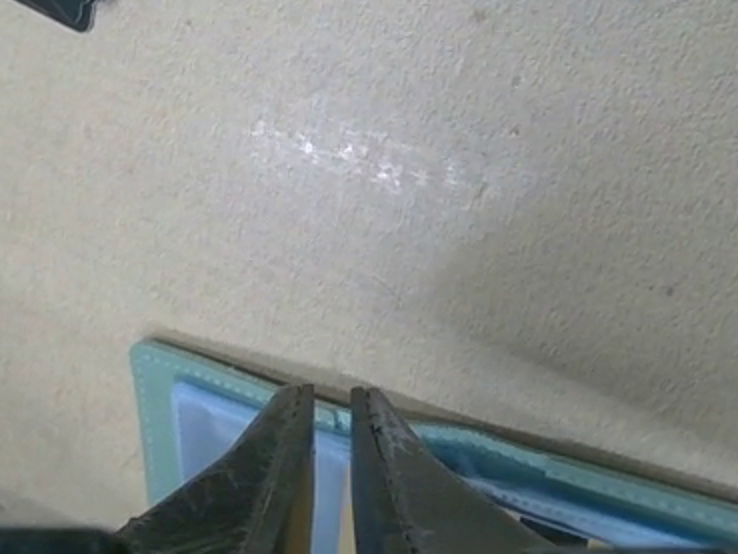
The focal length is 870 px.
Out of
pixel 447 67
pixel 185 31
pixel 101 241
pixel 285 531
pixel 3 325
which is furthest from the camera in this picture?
pixel 3 325

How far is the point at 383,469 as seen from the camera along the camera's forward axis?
0.102 metres

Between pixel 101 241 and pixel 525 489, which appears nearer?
pixel 525 489

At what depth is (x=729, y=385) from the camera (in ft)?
0.493

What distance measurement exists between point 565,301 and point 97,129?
0.360 feet

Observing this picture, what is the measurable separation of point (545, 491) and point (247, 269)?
7.6cm

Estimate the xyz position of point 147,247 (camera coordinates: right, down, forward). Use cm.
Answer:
(-5.1, -0.7, 19.9)

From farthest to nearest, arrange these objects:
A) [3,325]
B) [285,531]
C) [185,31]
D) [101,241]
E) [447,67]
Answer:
[3,325], [101,241], [185,31], [447,67], [285,531]

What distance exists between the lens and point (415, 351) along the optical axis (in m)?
0.177

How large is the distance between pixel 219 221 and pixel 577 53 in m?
0.084

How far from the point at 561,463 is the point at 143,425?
4.15 inches

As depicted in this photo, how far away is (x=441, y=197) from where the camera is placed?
0.530ft

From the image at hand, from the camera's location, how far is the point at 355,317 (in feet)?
0.591

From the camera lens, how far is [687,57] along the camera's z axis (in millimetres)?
135

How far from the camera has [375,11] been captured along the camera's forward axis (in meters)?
0.154

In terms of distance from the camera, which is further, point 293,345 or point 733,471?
point 293,345

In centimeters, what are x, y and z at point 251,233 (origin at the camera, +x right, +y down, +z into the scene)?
(-2.5, -0.9, 18.5)

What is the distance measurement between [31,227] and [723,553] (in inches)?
8.16

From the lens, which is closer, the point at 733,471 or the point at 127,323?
the point at 733,471

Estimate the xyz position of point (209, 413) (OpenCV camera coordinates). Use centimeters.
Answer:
(-3.6, 3.0, 19.5)

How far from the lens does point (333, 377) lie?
0.619 feet

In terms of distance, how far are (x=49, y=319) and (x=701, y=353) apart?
6.24 inches

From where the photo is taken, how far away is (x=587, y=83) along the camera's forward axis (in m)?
0.143
